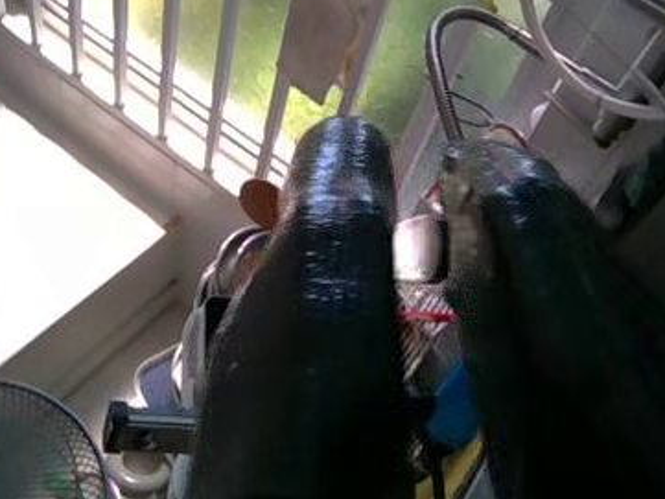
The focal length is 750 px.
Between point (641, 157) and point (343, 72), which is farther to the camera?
point (343, 72)

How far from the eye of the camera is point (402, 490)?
2.56 inches

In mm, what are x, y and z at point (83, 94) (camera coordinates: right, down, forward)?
(-434, -271, 1255)

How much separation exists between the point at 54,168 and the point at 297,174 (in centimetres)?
131.5

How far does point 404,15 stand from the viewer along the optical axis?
831 mm

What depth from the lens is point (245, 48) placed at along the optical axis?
101.9 cm

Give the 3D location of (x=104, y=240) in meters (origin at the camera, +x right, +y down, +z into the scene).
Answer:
(-0.389, -0.019, 1.253)

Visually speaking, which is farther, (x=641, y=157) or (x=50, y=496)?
(x=50, y=496)

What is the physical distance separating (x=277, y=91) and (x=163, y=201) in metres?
0.411

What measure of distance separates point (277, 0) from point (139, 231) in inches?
20.66

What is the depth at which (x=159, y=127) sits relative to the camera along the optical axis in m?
1.211

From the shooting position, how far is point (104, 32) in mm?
1177

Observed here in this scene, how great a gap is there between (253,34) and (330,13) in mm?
179

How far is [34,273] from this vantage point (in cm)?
118.4

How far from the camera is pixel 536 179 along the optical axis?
0.255 ft

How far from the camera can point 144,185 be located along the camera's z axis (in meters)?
1.319

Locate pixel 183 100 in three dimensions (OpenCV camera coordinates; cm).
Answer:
(-24.3, -24.3, 116.5)

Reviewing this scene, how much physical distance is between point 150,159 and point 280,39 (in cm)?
40.3

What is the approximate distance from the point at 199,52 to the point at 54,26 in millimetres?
351

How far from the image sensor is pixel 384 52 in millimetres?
885
